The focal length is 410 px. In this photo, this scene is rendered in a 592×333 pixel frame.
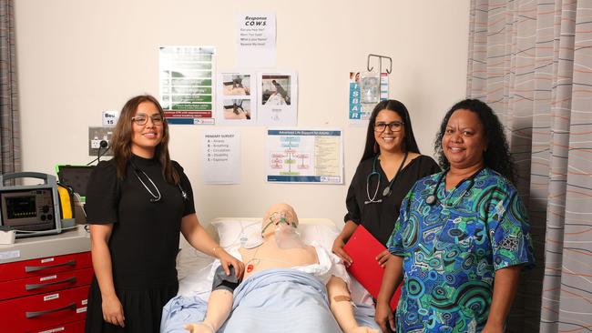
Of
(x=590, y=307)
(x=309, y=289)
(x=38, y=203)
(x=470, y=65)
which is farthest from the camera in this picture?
(x=470, y=65)

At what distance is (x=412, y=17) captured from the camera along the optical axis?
2443 mm

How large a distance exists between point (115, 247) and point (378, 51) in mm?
1777

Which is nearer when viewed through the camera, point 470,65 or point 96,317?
point 96,317

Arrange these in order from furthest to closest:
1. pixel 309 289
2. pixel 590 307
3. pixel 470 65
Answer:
pixel 470 65 > pixel 309 289 > pixel 590 307

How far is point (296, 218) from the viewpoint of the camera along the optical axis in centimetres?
202

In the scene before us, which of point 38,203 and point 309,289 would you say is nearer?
point 309,289

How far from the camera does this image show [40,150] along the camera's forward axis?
258 centimetres

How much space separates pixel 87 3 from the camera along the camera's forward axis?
2.50 m

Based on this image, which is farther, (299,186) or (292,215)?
(299,186)

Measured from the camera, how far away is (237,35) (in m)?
2.47

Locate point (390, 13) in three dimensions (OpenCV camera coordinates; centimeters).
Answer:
(56, -91, 245)

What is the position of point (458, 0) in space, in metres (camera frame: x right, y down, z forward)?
(0.96, -0.98, 2.42)

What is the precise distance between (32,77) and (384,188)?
2242mm

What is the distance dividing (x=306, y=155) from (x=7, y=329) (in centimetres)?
166

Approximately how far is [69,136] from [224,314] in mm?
1675

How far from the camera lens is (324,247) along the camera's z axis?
2.00 metres

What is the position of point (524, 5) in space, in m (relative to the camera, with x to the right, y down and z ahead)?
(0.97, -0.68, 1.75)

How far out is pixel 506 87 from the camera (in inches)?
76.0

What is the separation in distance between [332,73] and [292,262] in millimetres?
1213

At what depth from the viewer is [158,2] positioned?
8.15ft

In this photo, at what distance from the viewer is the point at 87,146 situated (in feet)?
8.39

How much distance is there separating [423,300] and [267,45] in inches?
67.2
